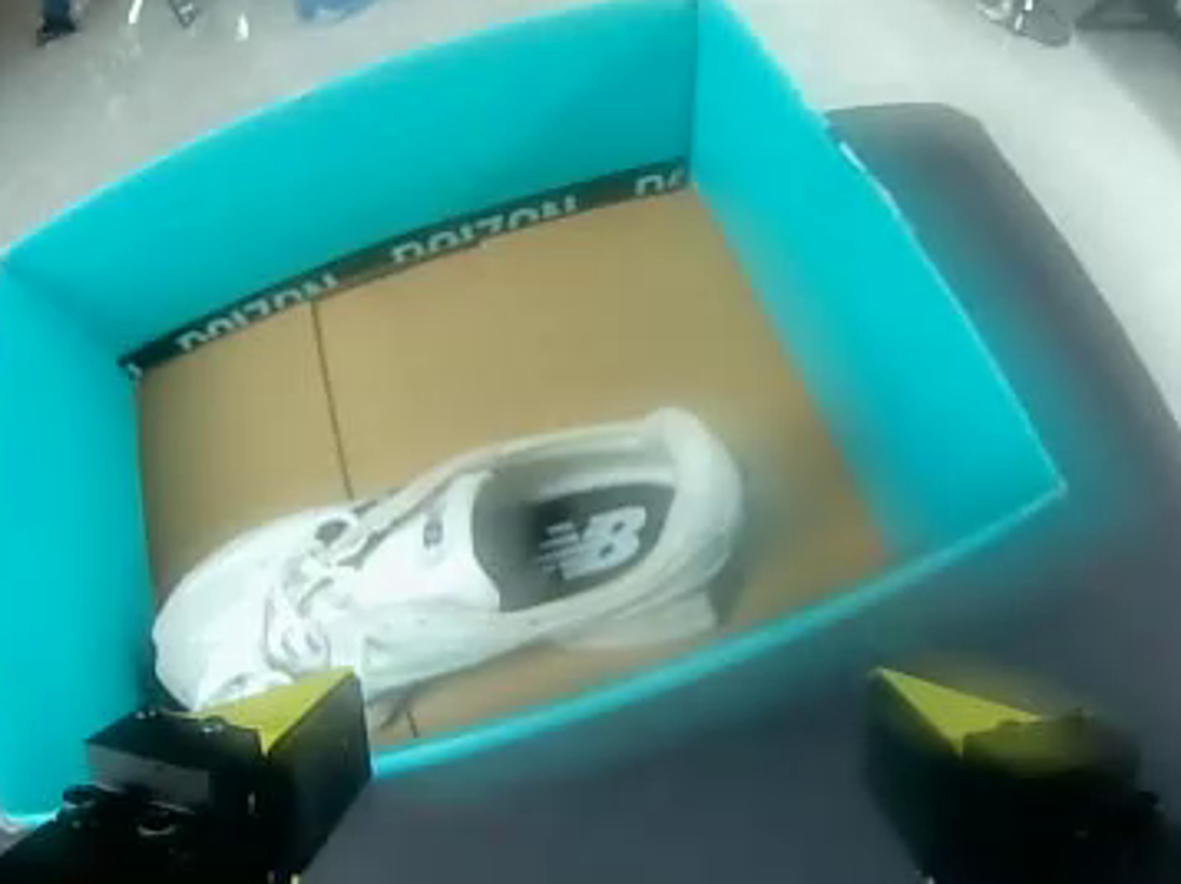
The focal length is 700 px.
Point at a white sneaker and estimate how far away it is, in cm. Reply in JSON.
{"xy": [573, 538], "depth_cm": 29.5}
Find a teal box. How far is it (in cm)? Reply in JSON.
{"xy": [471, 124], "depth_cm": 33.1}
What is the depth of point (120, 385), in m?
0.359
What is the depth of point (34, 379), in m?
0.268
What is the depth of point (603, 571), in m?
0.289
